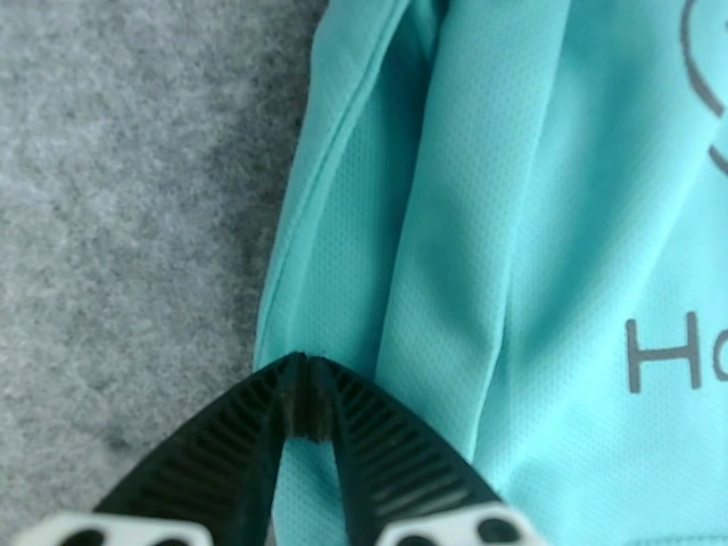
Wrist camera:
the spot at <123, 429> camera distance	12.5 centimeters
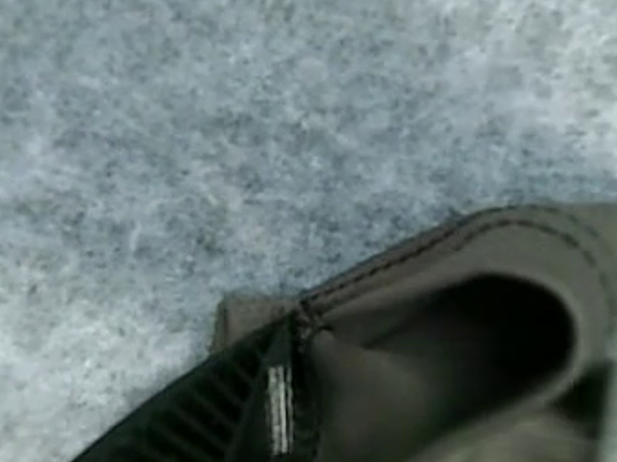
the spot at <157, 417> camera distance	10.4 centimeters
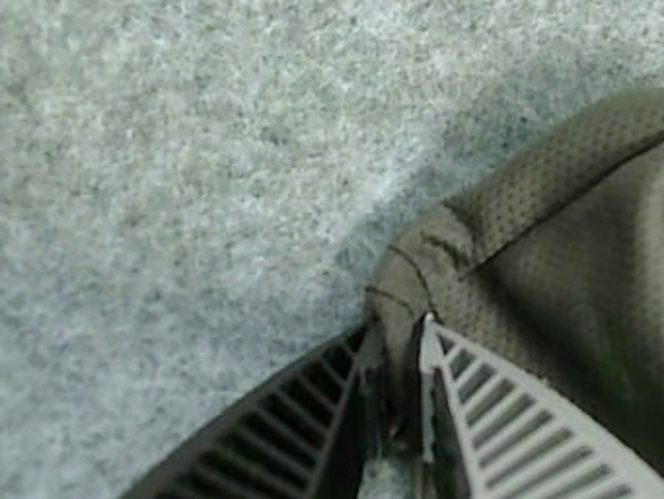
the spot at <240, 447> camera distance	10.4 centimeters
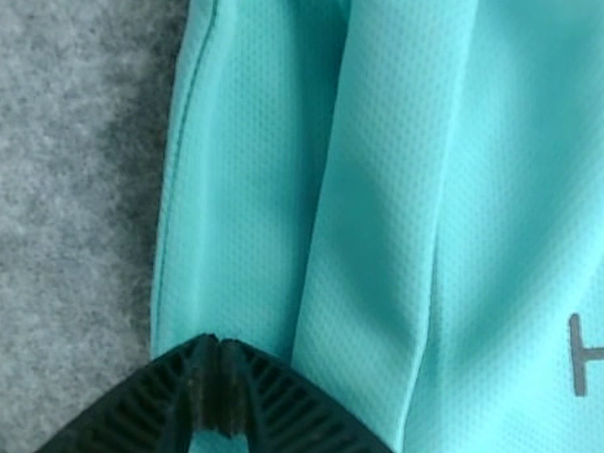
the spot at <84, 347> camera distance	12.3 centimeters
